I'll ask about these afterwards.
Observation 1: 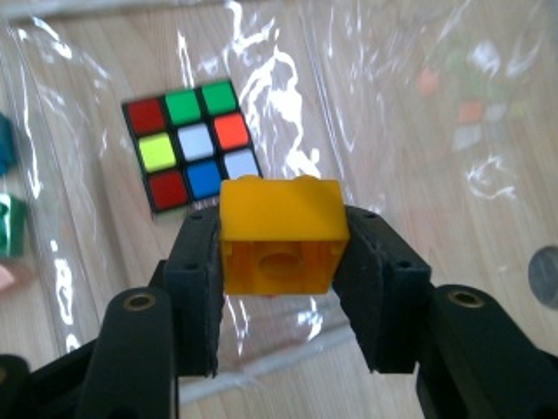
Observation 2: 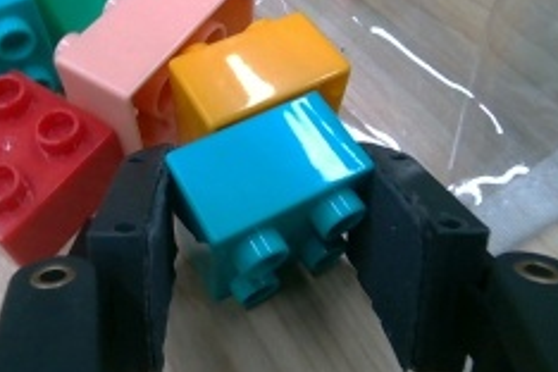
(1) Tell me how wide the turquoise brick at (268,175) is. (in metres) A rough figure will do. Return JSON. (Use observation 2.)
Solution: {"result_m": 0.03}
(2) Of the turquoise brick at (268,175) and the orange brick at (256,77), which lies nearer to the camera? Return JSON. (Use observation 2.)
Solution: {"result": "turquoise brick"}
